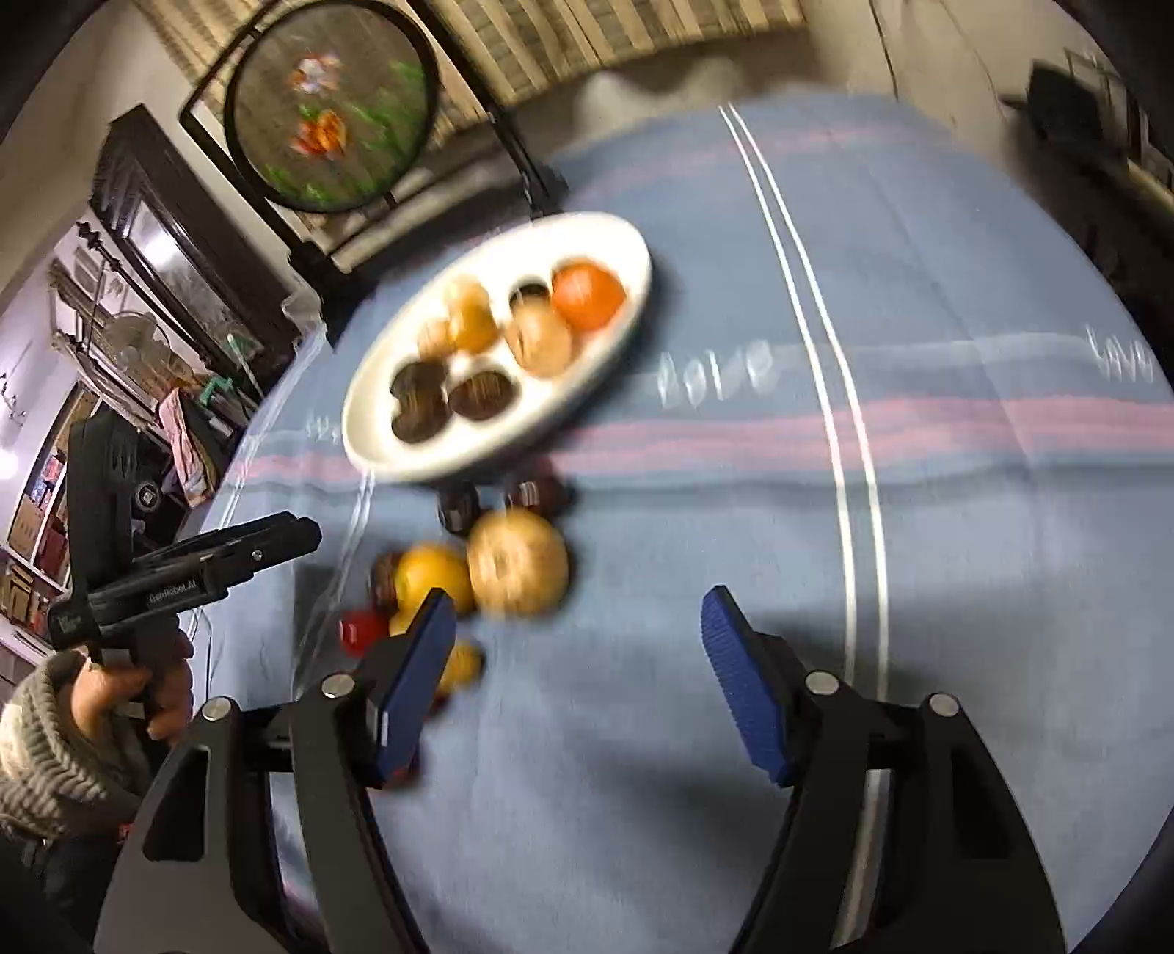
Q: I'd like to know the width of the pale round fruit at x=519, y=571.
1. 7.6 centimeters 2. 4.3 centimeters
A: 2. 4.3 centimeters
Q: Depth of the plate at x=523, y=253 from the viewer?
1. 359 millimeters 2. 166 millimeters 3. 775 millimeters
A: 1. 359 millimeters
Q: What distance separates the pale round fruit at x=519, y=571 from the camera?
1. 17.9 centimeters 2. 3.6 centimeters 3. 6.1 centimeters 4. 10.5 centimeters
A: 1. 17.9 centimeters
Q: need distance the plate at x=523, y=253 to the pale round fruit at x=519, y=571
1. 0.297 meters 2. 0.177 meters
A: 1. 0.297 meters
